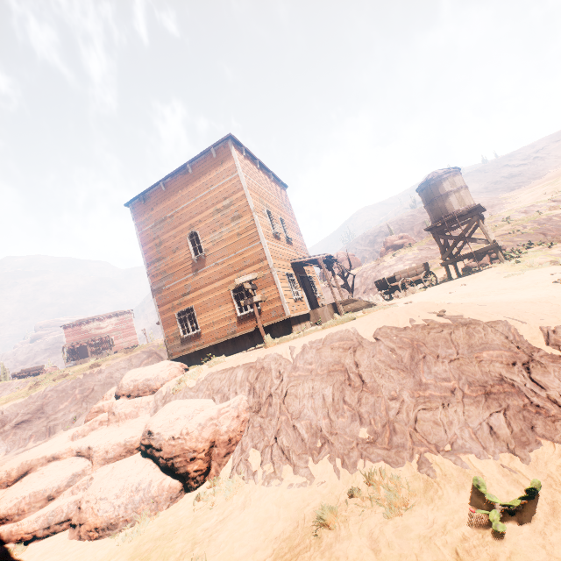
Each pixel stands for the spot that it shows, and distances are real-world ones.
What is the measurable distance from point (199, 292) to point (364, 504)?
13.2 meters

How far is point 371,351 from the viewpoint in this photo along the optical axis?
6.51 meters

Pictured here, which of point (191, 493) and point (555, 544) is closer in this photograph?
point (555, 544)

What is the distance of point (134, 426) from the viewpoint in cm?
913

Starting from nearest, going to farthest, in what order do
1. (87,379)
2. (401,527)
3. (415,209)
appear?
(401,527) < (87,379) < (415,209)

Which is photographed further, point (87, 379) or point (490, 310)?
point (87, 379)

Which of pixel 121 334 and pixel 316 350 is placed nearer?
pixel 316 350

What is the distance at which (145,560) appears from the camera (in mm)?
4648

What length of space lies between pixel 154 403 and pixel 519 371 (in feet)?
34.4

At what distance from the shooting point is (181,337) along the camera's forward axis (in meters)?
16.1

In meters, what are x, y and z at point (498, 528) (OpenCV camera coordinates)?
(2.36, 2.68, 3.04)

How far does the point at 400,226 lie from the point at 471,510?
6774 cm

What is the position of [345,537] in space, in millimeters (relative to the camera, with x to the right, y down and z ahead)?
(877, 3454, 3766)

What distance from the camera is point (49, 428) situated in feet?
89.1

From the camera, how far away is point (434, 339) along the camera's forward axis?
5.92 meters

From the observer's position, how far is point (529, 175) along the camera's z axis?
220 ft

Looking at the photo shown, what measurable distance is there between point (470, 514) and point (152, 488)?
6193mm

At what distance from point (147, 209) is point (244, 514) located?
1694 centimetres

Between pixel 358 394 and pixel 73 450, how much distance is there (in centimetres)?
874

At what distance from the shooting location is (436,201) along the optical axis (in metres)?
16.9

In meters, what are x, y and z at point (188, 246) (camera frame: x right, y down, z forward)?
(-5.27, -1.94, 16.14)

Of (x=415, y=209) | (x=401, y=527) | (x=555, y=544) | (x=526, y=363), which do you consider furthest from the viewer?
(x=415, y=209)

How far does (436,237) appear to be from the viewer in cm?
1708
